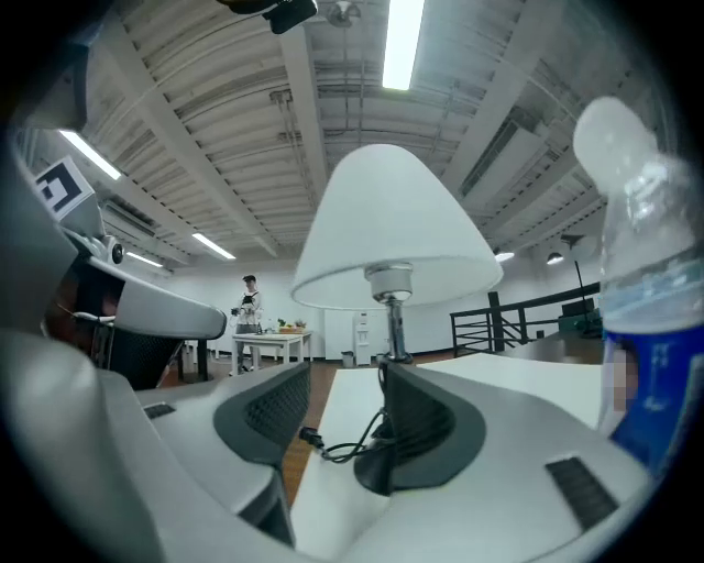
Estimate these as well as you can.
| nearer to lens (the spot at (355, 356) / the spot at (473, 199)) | The spot at (473, 199). |
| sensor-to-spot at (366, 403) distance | 0.32 meters. |
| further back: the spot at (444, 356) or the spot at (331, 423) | The spot at (444, 356). |
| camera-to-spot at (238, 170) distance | 1.74 meters. |
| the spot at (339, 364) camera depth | 3.22 meters. |
